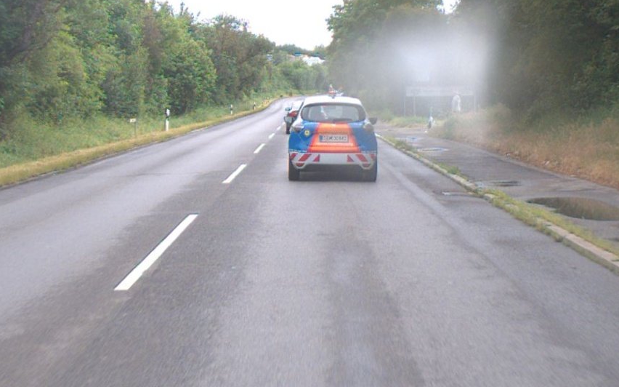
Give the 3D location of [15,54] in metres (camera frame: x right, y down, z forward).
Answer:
(-8.93, -4.04, 35.77)

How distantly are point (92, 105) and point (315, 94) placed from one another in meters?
34.5

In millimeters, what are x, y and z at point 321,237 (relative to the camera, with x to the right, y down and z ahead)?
(135, 455, 12908)

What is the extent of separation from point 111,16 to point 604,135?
45.6 metres

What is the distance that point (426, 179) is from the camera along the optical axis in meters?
22.1

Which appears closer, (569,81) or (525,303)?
(525,303)

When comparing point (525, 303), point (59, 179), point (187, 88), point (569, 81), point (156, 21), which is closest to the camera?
point (525, 303)

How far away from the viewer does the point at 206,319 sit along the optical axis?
323 inches

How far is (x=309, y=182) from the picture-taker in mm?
20914

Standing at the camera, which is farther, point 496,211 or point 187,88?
point 187,88

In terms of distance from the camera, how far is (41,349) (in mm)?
7328

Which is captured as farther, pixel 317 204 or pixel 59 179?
pixel 59 179

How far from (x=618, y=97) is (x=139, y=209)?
13365mm

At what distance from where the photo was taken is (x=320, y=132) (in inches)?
839

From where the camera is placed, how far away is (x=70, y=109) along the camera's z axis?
161 ft

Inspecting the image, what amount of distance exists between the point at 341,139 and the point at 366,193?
2.50m

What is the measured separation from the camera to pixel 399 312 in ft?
27.9

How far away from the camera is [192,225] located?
1418cm

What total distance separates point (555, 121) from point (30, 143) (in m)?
17.7

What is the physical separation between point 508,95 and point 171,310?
29590 mm

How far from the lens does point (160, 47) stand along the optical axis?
69894mm

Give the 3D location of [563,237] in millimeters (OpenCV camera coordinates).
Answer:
(2821, 464, 13018)

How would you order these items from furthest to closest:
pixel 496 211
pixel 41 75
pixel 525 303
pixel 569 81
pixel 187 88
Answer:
pixel 187 88 > pixel 41 75 > pixel 569 81 > pixel 496 211 > pixel 525 303
